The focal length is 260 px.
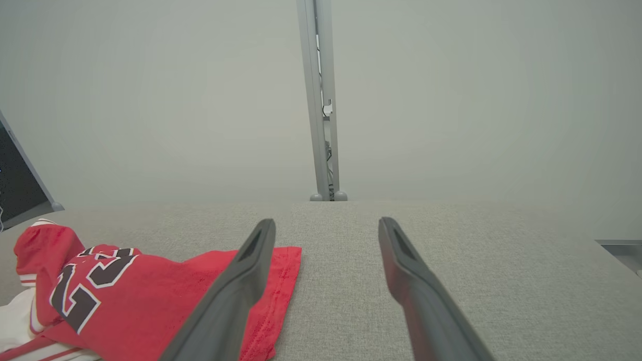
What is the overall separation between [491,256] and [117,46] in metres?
0.92

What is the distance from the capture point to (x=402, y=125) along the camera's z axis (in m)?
0.68

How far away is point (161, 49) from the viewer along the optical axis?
2.182 ft

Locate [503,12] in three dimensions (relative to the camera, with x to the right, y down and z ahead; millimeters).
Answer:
(388, -359, 557)

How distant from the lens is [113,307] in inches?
7.82

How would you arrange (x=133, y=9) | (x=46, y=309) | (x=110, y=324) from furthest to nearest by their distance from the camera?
(x=133, y=9) > (x=46, y=309) > (x=110, y=324)

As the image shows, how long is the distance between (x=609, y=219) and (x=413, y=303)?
103.1cm

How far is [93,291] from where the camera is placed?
0.665 ft

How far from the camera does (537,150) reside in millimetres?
655

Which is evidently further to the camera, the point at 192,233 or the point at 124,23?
the point at 124,23

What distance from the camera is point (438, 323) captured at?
61mm

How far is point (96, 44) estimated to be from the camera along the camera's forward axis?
0.67 metres

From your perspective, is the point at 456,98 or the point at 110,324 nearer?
the point at 110,324

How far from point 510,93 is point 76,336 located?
84.6cm

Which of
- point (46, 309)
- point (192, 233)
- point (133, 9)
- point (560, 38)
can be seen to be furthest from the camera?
point (133, 9)

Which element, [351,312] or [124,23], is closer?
[351,312]

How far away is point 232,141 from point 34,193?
4.047 feet

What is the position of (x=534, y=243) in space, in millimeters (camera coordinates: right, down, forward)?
(278, 82, 321)

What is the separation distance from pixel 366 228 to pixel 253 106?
1.592 feet

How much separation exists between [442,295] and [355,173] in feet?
2.25

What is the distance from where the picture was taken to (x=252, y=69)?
66.3cm

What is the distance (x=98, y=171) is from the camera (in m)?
0.83

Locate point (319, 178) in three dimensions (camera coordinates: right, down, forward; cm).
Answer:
(-0.4, -0.7, 76.3)
